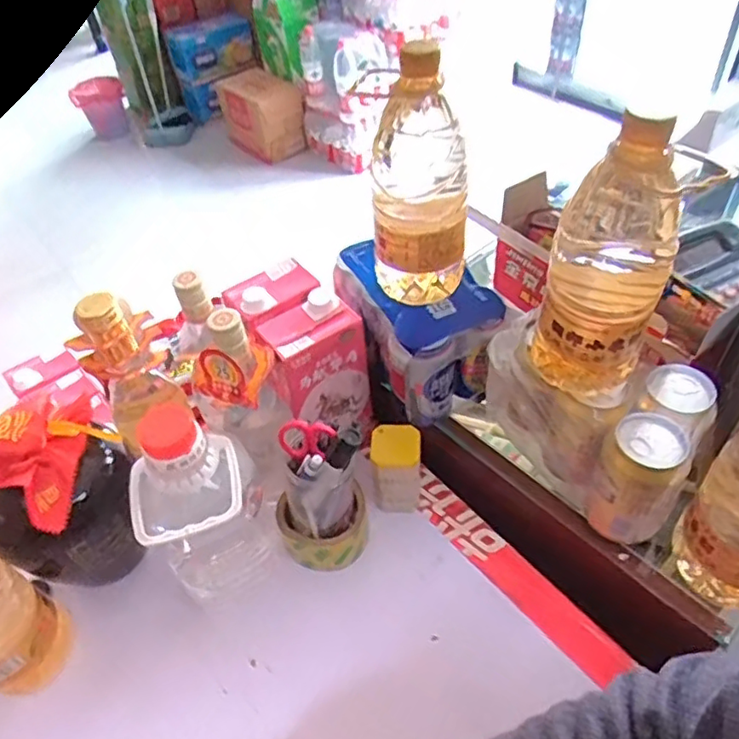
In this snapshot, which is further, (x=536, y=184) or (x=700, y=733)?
(x=536, y=184)

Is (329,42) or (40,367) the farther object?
(329,42)

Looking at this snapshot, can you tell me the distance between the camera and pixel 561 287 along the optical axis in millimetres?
482

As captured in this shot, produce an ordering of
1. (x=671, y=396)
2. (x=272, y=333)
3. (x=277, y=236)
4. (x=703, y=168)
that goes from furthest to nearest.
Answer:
(x=277, y=236) > (x=703, y=168) > (x=272, y=333) > (x=671, y=396)

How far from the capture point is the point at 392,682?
56.2 cm

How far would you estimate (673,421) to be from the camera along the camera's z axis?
1.597ft

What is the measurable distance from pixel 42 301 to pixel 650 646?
220.5 cm

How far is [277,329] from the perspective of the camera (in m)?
0.608

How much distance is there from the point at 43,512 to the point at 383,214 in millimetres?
384

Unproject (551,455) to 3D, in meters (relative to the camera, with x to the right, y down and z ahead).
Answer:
(0.168, 0.080, 0.560)

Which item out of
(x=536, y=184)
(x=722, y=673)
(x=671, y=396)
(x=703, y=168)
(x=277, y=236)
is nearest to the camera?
(x=722, y=673)

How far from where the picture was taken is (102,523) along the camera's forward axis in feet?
1.818

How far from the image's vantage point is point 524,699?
537mm

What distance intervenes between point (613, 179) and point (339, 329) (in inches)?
11.42

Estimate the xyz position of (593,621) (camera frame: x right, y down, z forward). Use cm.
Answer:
(21.1, 23.8, 57.1)

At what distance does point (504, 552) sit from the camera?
2.057 feet

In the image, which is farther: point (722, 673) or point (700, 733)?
point (722, 673)

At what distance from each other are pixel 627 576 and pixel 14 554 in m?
0.543

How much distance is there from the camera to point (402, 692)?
0.556m

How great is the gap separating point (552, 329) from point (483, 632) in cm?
30.1

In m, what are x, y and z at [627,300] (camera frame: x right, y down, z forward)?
(0.202, -0.054, 0.476)

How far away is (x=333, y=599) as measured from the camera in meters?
0.607

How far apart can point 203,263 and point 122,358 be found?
131.9 cm
